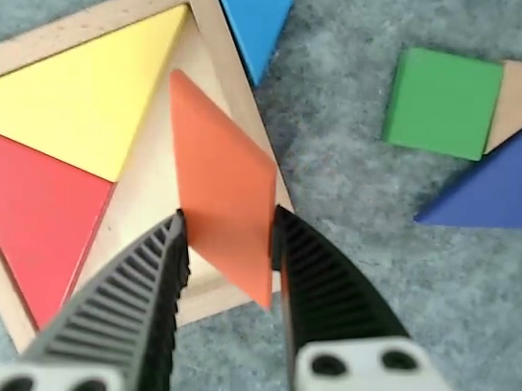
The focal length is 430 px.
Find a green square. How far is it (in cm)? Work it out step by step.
Location: (442, 103)
Edge pixels: (392, 93), (493, 113)
Size in pixels = sqrt((493 - 392)^2 + (113 - 93)^2) = 103 px
Physical size ≈ 3.5 cm
Distance = focal length * physical size / size in pixels = 430 * 3.5 / 103 = 14.6 cm
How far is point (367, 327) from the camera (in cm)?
8.2
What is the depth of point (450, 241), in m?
0.165
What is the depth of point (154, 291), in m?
0.093
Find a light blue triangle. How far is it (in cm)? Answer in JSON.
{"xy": [250, 7], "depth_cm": 15.0}
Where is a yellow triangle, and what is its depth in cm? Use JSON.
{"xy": [83, 98], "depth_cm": 15.9}
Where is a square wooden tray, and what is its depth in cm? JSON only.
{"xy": [64, 31], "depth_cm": 15.2}
